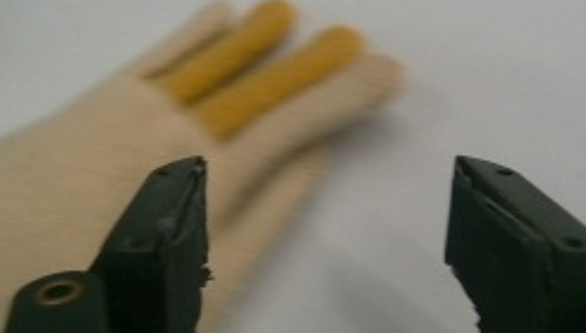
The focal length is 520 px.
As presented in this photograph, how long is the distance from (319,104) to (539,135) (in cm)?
7.2

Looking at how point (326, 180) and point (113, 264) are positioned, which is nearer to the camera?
point (113, 264)

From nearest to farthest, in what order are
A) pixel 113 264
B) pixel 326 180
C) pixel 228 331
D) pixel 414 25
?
pixel 113 264 < pixel 228 331 < pixel 326 180 < pixel 414 25

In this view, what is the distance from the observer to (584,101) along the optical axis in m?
0.174

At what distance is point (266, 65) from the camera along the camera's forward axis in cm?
18.9

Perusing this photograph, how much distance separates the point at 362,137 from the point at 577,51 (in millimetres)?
86

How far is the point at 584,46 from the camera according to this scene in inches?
7.34

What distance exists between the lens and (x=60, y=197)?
140mm

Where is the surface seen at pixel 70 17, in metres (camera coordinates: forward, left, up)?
(0.211, 0.091, 0.061)

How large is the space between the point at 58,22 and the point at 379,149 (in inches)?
5.55

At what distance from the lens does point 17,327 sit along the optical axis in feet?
0.197

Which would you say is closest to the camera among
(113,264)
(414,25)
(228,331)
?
(113,264)

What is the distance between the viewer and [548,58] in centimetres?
18.4

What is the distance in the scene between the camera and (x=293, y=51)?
0.635ft

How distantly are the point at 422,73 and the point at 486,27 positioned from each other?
34mm

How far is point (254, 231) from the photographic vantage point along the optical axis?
14.9 centimetres

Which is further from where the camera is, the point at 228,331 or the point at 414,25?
the point at 414,25

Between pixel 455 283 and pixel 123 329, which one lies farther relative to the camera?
pixel 455 283

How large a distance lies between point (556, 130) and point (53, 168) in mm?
155

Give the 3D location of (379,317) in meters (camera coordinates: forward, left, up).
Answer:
(0.141, -0.023, -0.041)

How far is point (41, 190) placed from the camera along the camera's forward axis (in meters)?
0.142

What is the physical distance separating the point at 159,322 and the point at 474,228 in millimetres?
54

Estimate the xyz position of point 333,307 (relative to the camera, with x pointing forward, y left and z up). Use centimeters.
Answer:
(14.3, -1.1, -3.9)
